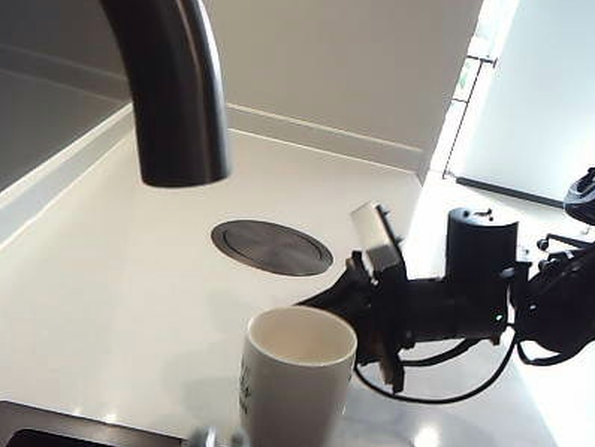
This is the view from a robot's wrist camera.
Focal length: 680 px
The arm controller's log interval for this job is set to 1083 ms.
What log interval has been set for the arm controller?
The log interval is set to 1083 ms.
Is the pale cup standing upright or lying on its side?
Upright
If you measured straight from the round dark disc seen at <271, 248> to the mug seen at <293, 383> with a ruler, what would you get? I need it in centimeters. Round it. Digits only.
42
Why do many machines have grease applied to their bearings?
Grease reduces friction and wear between the moving parts.
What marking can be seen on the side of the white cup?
Dark lettering
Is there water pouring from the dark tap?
No, nothing is flowing from the tap.
